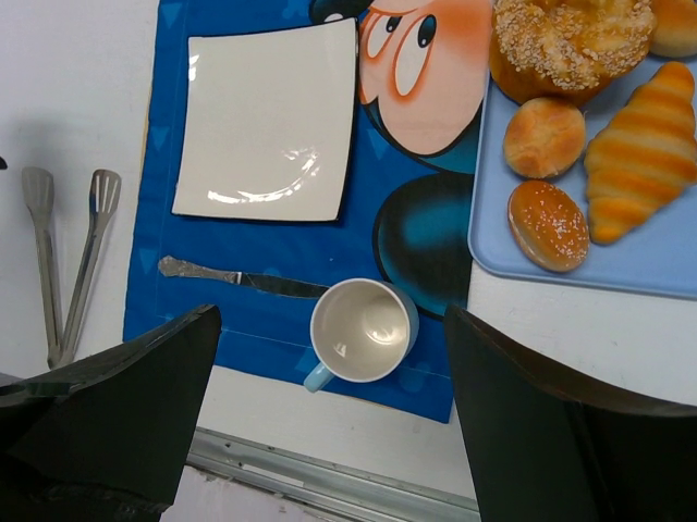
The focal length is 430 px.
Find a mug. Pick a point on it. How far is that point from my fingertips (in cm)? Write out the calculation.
Where the fingertips would meet: at (330, 315), depth: about 14.9 cm
Mug: at (364, 323), depth: about 42.2 cm
Ahead = object depth - fingertip depth = 42.2 - 14.9 = 27.3 cm
Right of the fingertips: about 2.1 cm
Down from the fingertips: about 3.9 cm
Distance = sqrt(ahead^2 + right^2 + down^2) = sqrt(27.3^2 + 2.1^2 + 3.9^2) = 27.7 cm
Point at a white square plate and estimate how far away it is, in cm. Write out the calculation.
Pixel: (272, 106)
Edge pixels: (257, 219), (275, 32)
Size in pixels = sqrt((275 - 257)^2 + (219 - 32)^2) = 188 px
Physical size: about 21.1 cm
Distance = focal length * physical size / size in pixels = 430 * 21.1 / 188 = 48.3 cm
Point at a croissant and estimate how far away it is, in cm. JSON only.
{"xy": [639, 162], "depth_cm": 32.8}
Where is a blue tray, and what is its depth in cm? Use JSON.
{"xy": [651, 260], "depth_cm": 36.2}
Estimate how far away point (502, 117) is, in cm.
40.2
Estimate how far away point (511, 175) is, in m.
0.398
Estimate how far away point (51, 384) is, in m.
0.078
